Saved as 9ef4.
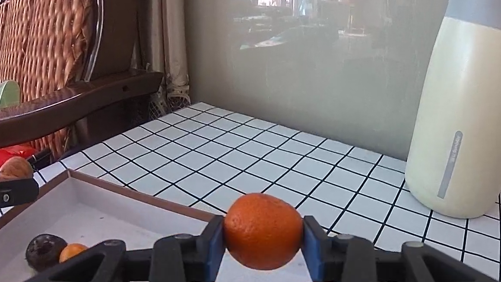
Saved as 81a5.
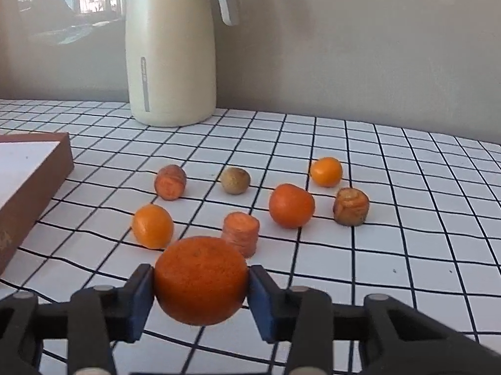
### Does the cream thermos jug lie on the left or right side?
Left.

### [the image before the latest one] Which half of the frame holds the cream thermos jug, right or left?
Right.

